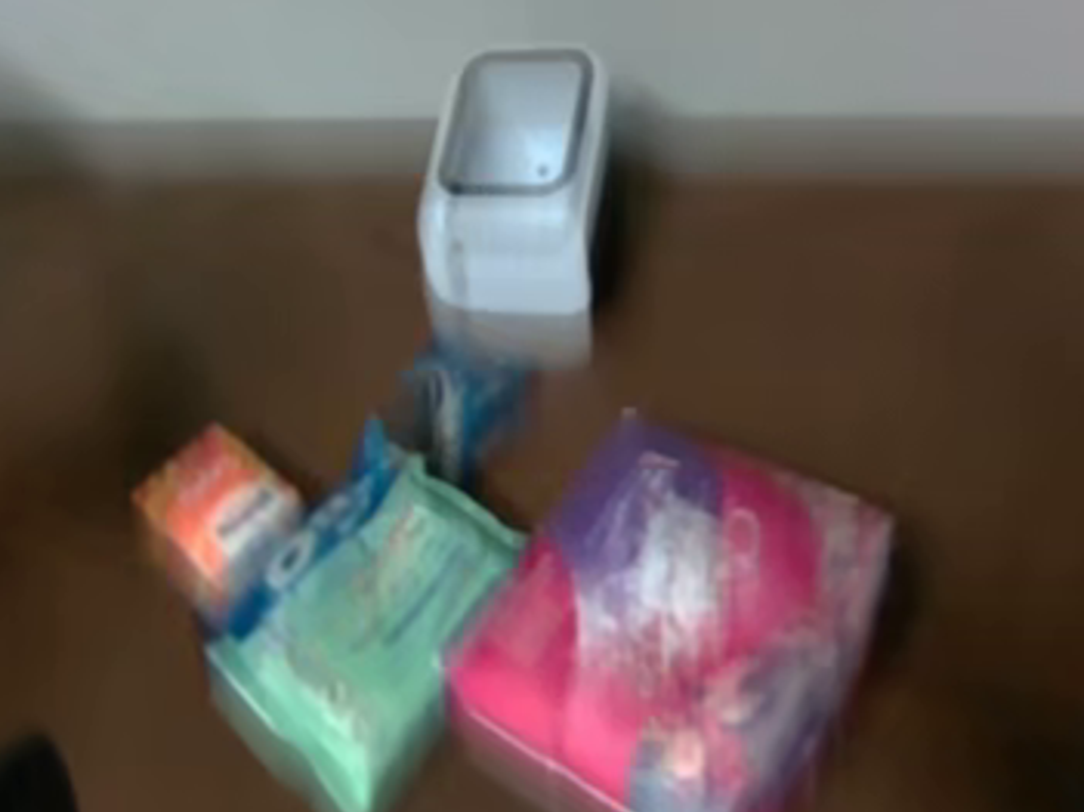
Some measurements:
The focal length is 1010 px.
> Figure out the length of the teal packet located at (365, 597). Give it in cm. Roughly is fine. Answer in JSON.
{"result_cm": 13}
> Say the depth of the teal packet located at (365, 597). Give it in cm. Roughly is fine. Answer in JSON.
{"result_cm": 40}
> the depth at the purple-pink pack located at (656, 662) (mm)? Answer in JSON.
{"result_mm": 336}
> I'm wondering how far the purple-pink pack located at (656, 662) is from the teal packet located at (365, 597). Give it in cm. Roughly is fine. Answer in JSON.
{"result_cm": 12}
